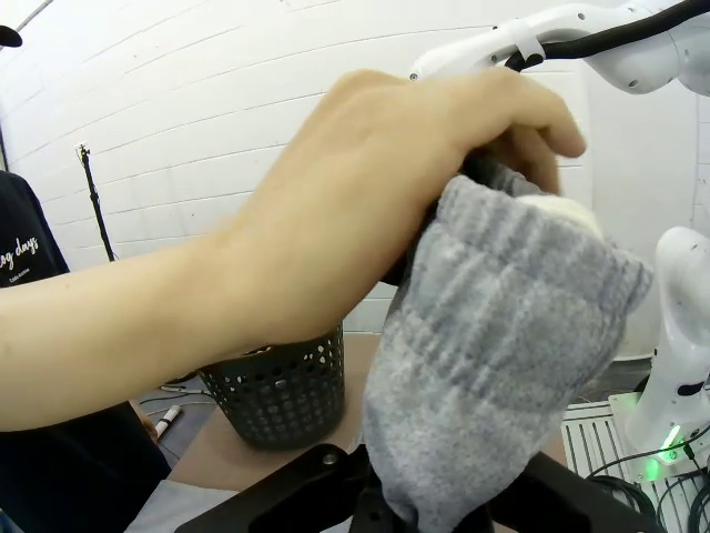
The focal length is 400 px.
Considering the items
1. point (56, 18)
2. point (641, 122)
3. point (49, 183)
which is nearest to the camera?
point (641, 122)

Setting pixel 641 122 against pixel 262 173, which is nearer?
pixel 641 122

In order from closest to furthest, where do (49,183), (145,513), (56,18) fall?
(145,513) → (56,18) → (49,183)

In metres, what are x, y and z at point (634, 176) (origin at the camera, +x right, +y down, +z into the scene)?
(1.174, -0.399, 1.356)

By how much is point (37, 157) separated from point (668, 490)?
3.388 m

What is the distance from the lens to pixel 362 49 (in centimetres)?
150.0

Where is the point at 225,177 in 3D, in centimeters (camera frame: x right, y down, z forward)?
(-61.9, -45.5, 183.6)

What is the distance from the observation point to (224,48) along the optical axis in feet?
5.229

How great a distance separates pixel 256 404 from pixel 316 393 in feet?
0.284

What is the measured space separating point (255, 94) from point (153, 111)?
1.994 ft

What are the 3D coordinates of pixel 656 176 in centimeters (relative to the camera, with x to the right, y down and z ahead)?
(128.2, -40.3, 131.9)

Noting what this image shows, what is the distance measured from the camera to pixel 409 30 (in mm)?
1431

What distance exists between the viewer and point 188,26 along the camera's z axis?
1.572 meters

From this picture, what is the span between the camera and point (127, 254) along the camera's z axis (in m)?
2.198

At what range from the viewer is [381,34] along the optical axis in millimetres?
1460

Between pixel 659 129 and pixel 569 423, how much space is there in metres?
1.334

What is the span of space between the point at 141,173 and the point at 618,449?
2.314 metres

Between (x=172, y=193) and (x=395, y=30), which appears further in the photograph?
(x=172, y=193)

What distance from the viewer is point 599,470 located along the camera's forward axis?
0.537 metres

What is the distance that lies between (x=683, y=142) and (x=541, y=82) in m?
0.688

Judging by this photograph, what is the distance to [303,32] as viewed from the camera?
1.510m

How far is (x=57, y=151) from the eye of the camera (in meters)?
2.018

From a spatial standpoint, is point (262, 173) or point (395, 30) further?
point (262, 173)
